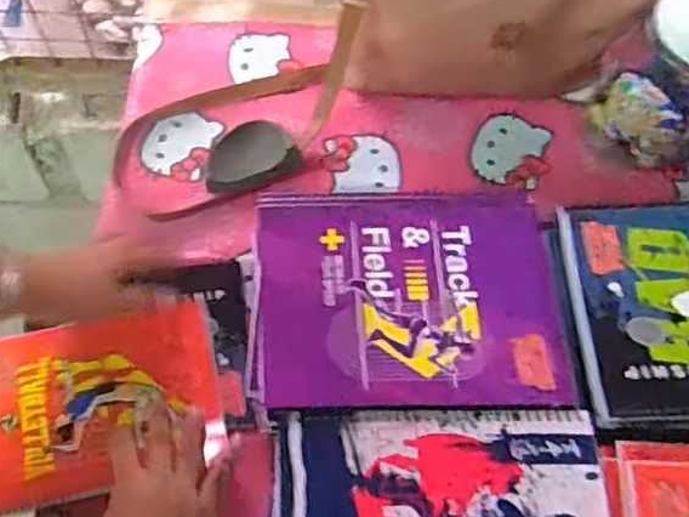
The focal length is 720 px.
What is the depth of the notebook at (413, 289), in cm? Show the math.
Edge pixels: (249, 307), (560, 305)
Real span ≈ 21.3 cm
Span in the image = √((560 - 249)² + (307 - 305)²) = 311 px
Distance = focal length × real span / span in the image = 720 × 21.3 / 311 = 49.3 cm
